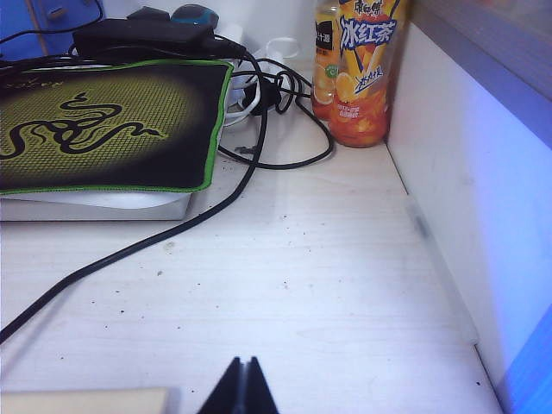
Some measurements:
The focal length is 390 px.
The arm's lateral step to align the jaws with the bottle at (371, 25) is 3.3 inches to the right.
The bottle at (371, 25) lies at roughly 14.2 inches from the camera.
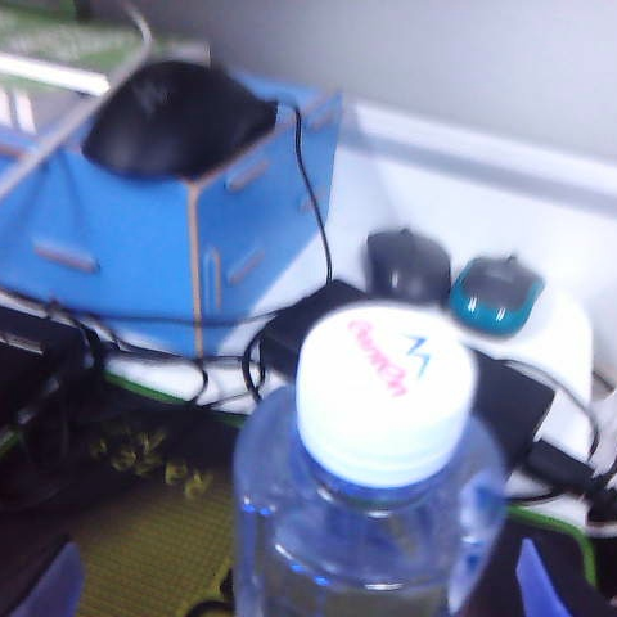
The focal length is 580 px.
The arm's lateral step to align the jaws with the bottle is 0.4 inches to the right.
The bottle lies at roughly 4.0 inches from the camera.
